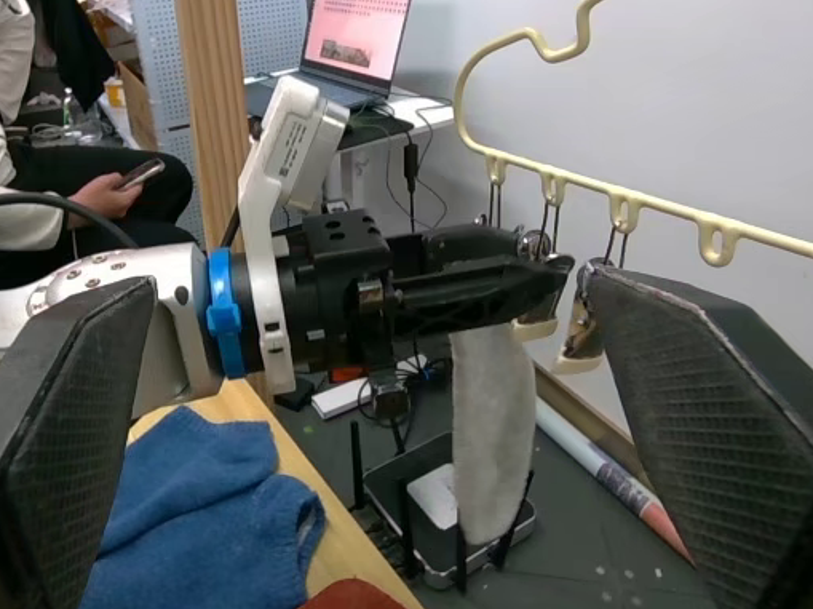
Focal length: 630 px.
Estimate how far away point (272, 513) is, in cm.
38.9
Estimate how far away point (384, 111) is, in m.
1.191
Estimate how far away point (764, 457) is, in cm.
6.5
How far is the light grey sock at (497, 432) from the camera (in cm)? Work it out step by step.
Actual span ≈ 3.6 cm
Edges: (455, 434), (533, 432)
Apparent span = √((533 − 455)² + (434 − 432)²) = 78 px
Depth = focal length × actual span ÷ apparent span = 630 × 3.6 ÷ 78 = 29.1 cm
